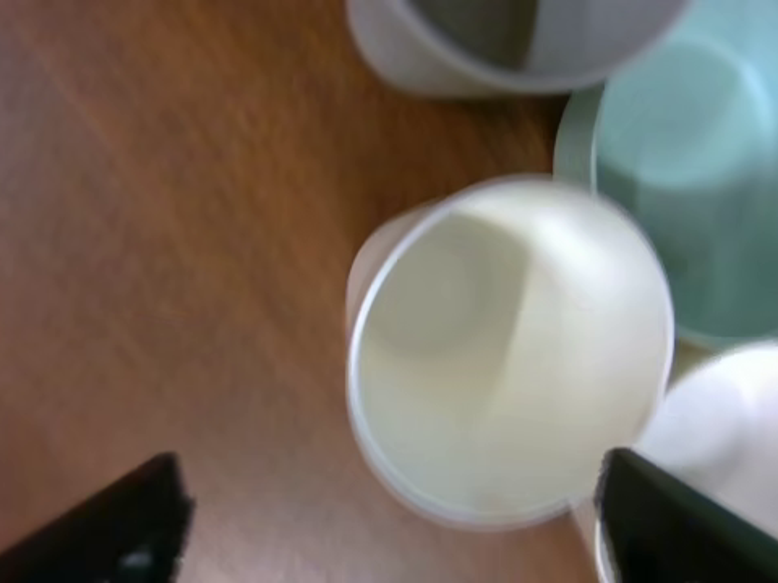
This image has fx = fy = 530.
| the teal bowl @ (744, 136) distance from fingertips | 0.20 metres |
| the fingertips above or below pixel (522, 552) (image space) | above |
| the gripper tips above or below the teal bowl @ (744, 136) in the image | below |
